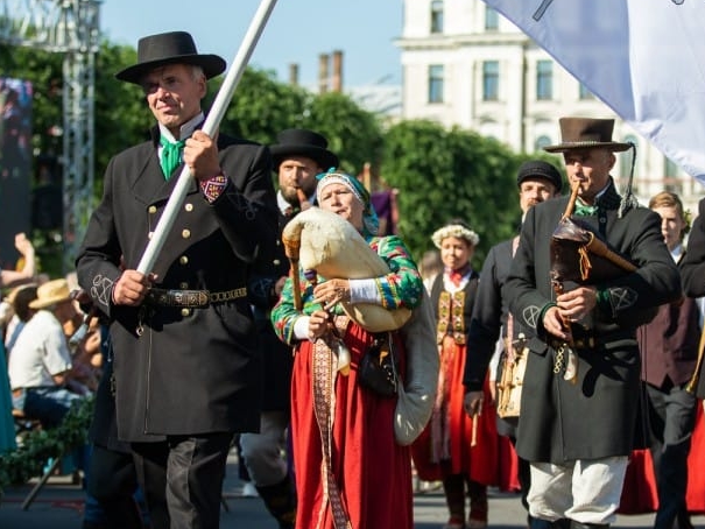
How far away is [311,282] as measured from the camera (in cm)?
830

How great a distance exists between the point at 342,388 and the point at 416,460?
4680 millimetres

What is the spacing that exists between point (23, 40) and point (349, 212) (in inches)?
1080

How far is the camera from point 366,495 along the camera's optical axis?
321 inches

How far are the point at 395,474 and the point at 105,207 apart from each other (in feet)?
6.26

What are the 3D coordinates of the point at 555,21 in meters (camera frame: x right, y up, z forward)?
(0.74, 0.89, 7.30)

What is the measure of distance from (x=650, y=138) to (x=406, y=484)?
192 cm

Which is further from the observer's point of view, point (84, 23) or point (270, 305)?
point (84, 23)

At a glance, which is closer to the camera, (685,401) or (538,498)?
(538,498)

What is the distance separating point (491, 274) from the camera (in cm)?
1000

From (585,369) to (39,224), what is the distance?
95.4 ft

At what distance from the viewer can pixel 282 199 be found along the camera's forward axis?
996cm

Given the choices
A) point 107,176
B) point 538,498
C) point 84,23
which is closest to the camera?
point 107,176

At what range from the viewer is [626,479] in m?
11.0

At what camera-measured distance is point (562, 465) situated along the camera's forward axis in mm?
8173

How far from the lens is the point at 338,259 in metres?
7.97

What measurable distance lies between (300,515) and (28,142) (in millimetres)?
29614

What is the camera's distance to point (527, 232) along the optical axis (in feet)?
27.5

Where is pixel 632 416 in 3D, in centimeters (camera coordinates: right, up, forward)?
(112, -61, 799)

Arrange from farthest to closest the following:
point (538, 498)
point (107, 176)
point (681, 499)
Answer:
point (681, 499) → point (538, 498) → point (107, 176)

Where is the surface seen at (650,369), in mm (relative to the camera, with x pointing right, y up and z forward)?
(1692, -599, 11270)

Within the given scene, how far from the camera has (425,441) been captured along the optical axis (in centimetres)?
1267

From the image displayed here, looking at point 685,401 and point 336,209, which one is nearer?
point 336,209
